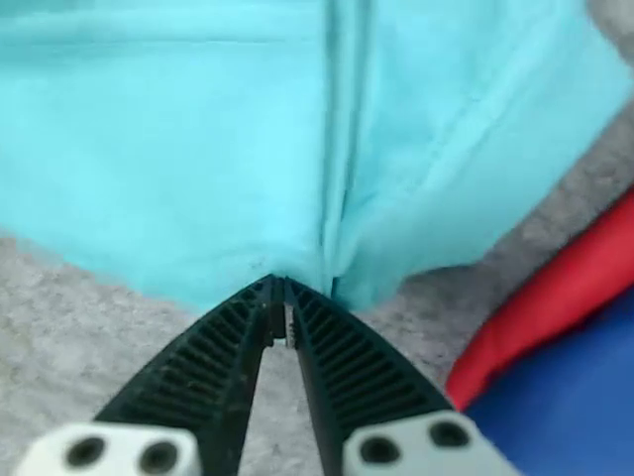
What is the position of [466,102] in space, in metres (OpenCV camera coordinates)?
(0.039, -0.033, 0.115)

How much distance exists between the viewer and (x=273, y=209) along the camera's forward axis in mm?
135

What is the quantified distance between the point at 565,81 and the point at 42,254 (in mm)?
162

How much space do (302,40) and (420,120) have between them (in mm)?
37

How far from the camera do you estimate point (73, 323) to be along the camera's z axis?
164 mm

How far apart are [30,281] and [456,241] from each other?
142 millimetres

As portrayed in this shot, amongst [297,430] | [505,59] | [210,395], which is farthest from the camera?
[297,430]

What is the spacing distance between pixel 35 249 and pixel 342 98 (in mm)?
111

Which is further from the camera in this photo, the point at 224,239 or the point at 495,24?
the point at 224,239

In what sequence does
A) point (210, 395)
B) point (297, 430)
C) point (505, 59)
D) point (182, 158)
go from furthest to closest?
point (297, 430) > point (182, 158) > point (505, 59) > point (210, 395)

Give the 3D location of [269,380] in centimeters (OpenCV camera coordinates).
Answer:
(-1.6, 5.6, 17.0)

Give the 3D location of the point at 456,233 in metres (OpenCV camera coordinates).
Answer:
(0.042, 0.001, 0.131)

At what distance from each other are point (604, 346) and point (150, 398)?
0.347 ft

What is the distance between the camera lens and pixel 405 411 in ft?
0.282

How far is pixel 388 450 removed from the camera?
76 mm

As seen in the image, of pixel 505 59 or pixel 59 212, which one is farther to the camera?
pixel 59 212

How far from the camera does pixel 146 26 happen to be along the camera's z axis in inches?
4.43

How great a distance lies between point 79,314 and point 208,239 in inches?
2.39

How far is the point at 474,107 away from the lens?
11.5cm

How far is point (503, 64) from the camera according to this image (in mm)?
109

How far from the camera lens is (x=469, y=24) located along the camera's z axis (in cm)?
10.7

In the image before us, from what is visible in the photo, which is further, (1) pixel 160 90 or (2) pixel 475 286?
(2) pixel 475 286

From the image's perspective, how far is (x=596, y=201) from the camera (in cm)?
12.8
